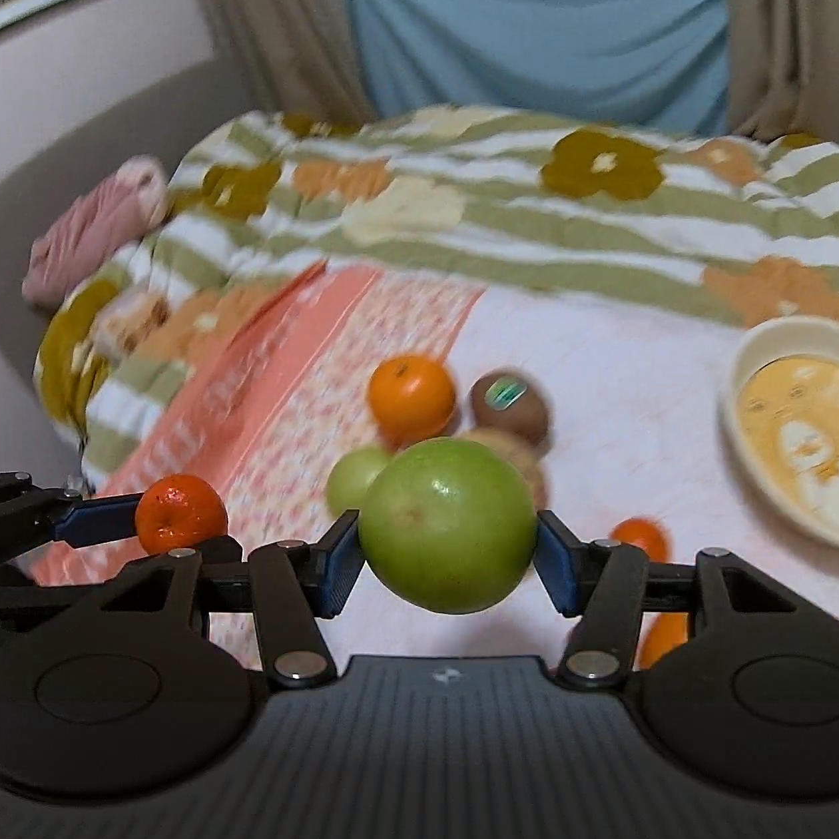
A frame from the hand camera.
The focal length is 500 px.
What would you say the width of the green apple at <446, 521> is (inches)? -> About 1.8in
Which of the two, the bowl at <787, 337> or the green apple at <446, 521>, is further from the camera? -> The bowl
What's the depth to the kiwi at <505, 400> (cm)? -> About 30.5cm
